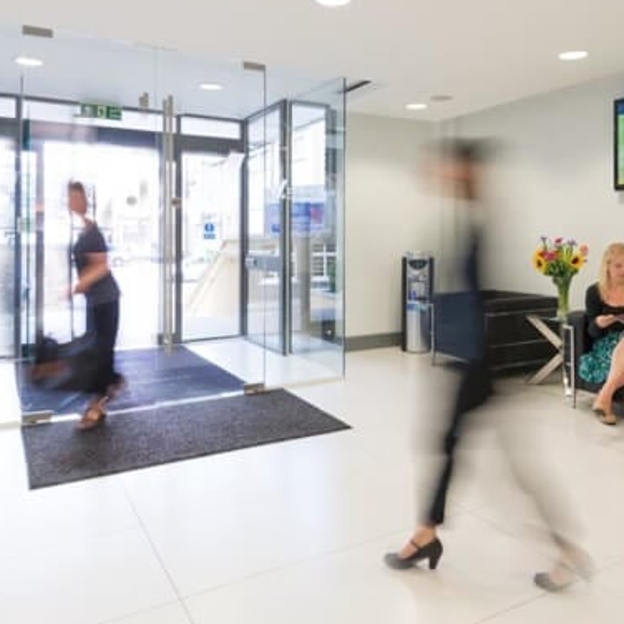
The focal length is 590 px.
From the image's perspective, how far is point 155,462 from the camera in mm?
3811

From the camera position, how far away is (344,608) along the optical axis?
89.7 inches

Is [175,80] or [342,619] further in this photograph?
[175,80]

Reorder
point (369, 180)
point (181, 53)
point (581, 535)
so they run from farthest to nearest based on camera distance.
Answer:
point (369, 180) → point (181, 53) → point (581, 535)

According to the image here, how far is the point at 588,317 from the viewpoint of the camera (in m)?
4.38

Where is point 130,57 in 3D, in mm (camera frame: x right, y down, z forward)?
(-1543, -2187, 5008)

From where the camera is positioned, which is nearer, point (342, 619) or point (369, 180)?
point (342, 619)

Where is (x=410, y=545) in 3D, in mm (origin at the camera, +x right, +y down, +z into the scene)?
(410, 930, 2491)

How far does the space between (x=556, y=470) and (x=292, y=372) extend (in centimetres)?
306

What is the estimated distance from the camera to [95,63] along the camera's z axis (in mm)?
5179

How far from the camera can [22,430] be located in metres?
4.53

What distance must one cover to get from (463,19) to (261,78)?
2263mm

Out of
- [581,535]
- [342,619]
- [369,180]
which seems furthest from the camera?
[369,180]

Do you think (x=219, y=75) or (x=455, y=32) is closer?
(x=455, y=32)

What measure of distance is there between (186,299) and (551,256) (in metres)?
3.79

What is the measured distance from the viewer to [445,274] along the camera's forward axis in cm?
252

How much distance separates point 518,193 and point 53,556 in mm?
5326

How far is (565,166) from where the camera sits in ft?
18.4

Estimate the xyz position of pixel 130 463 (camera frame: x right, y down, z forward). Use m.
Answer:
(-1.06, 0.88, 3.81)

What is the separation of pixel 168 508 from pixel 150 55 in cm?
369

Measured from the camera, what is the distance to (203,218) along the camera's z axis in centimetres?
613

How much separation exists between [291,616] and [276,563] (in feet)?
1.17

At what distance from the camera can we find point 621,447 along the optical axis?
147 inches
